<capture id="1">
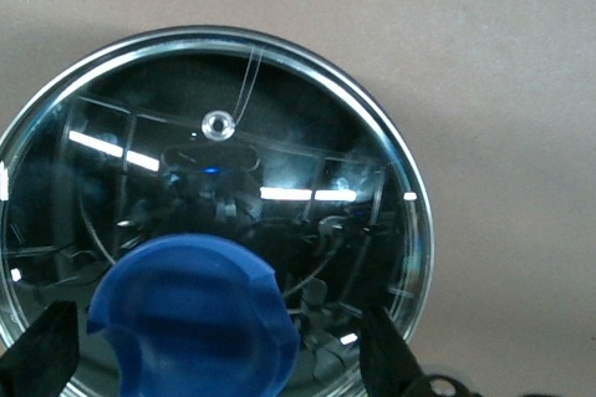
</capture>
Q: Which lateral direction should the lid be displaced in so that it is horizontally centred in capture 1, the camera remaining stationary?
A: right
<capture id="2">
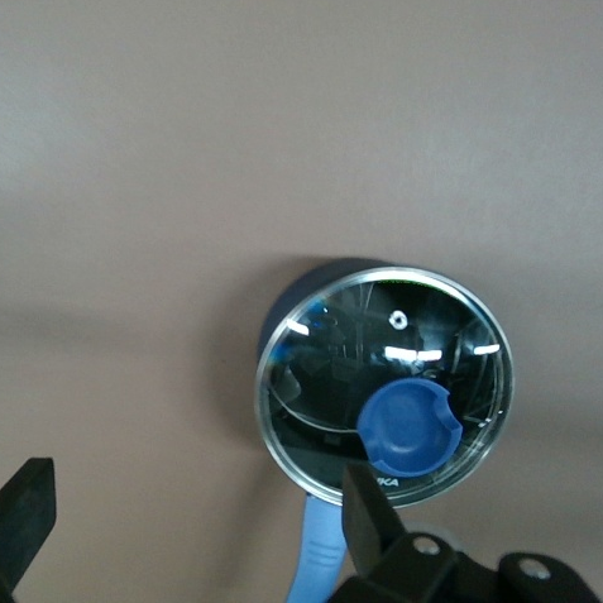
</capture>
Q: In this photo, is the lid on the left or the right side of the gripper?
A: right
